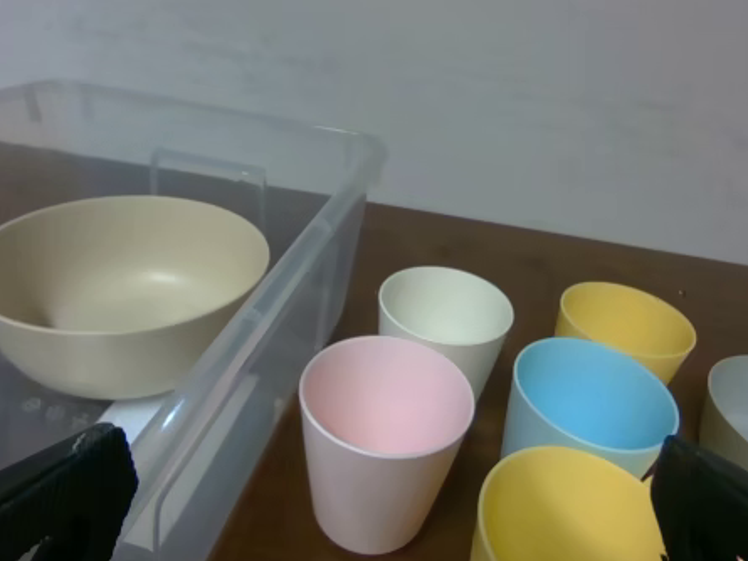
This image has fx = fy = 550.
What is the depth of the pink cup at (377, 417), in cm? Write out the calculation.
Physical size ~ 10.0 cm
Opposite edges: (324, 533), (412, 342)
Size in pixels = sqrt((412 - 324)**2 + (533 - 342)**2) = 210 px
Depth = focal length * physical size / size in pixels = 550 * 10.0 / 210 = 26.2 cm
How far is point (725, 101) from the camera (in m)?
0.526
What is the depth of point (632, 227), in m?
0.601
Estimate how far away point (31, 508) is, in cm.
7.2
